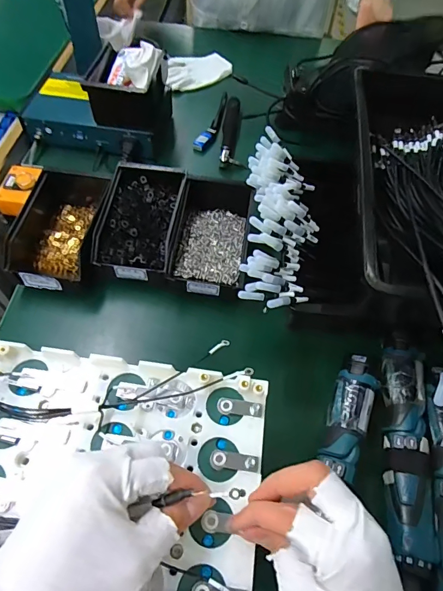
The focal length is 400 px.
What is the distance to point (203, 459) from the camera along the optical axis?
309mm

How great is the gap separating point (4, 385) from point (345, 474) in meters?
0.33

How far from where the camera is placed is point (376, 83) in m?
0.74

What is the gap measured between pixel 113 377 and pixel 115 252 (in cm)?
24.5

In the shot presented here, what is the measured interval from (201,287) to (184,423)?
0.23 metres

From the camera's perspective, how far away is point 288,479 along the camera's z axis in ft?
0.87

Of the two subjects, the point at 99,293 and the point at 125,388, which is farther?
the point at 99,293

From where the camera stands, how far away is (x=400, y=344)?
0.50 meters

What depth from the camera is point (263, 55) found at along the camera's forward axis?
96.4 centimetres

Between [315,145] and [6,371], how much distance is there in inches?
26.56

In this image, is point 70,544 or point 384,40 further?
point 384,40

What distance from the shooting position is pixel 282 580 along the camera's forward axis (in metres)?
0.25

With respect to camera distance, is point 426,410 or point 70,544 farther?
point 426,410

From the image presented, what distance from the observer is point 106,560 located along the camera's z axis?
21.0cm

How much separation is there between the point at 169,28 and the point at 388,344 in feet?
3.27

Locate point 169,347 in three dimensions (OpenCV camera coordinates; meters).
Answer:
(-0.076, 0.077, 0.582)

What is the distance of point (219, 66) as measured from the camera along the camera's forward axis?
2.878 ft

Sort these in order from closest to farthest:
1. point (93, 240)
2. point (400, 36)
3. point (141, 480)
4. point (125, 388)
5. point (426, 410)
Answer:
point (141, 480) < point (125, 388) < point (426, 410) < point (93, 240) < point (400, 36)

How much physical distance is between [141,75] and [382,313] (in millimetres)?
534

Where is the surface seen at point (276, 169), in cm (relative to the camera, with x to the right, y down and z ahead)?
(7.4, -16.8, 52.9)

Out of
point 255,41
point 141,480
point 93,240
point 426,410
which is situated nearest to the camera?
point 141,480

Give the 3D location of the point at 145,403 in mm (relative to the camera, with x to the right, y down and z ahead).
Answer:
(-63, 89, 328)

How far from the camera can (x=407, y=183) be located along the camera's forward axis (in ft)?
1.79
